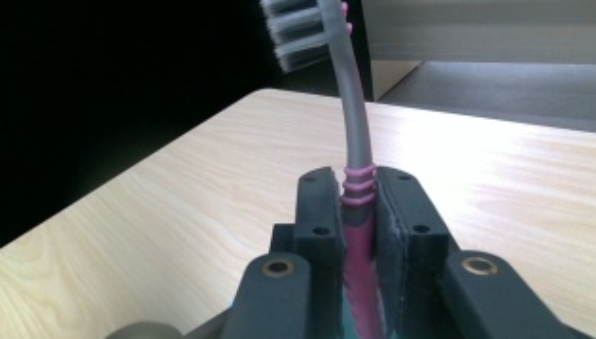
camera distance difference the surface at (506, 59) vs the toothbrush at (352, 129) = 128.0 centimetres
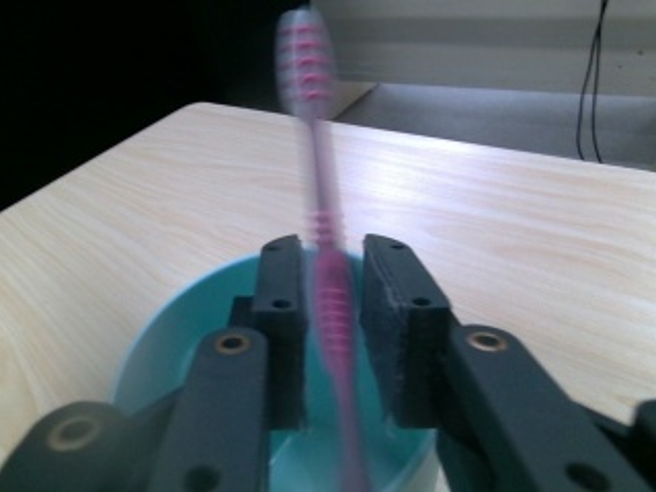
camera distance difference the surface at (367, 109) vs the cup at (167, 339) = 191.9 centimetres
